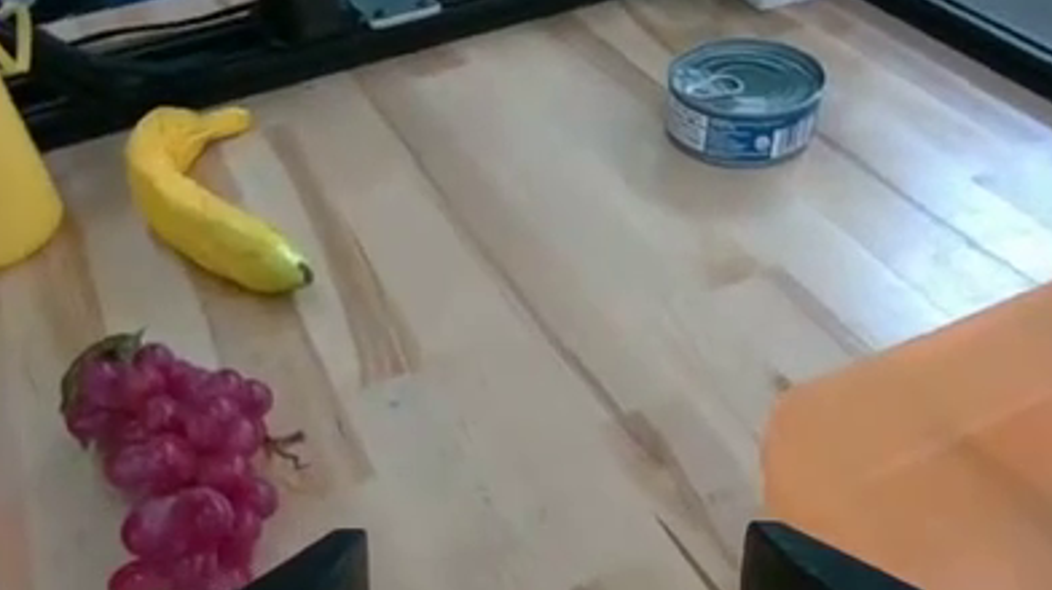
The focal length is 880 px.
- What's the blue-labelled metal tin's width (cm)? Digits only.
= 8
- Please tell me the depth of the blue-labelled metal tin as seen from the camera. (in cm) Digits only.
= 48
